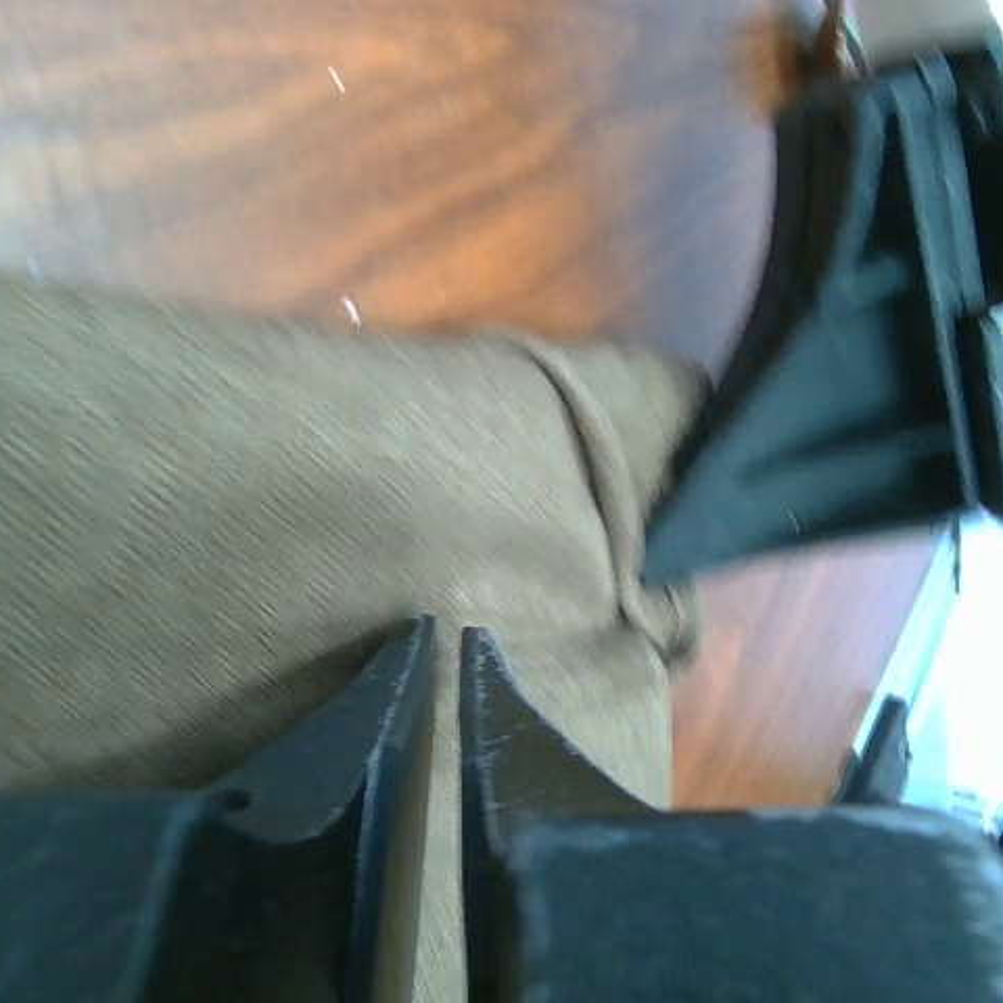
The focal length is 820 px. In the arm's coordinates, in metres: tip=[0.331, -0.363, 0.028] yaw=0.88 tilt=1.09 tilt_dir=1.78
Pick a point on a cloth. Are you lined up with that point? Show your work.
Cloth: pixel (118, 531)
Spot straight below the gripper: (405, 633)
Gap right in the image ≈ -0.056 m
Gap up in the image ≈ 0.024 m
Image right, in the arm's axes = (cos(yaw), sin(yaw)) = (cos(0.88), sin(0.88)) = (0.637, 0.771)
Image up, in the arm's axes = (-sin(yaw), cos(yaw)) = (-0.771, 0.637)
Move = gap right × image right + gap up × image up = -0.056 × (0.637, 0.771) + 0.024 × (-0.771, 0.637) = (-0.054, -0.028) m
Goal = tip + move = (0.331, -0.363) + (-0.054, -0.028) = (0.277, -0.391) m
Length of the move = √((-0.054)² + (-0.028)²) = 0.061 m
Lined up (within 0.02 m)? 0.061 ≥ 0.02, so no
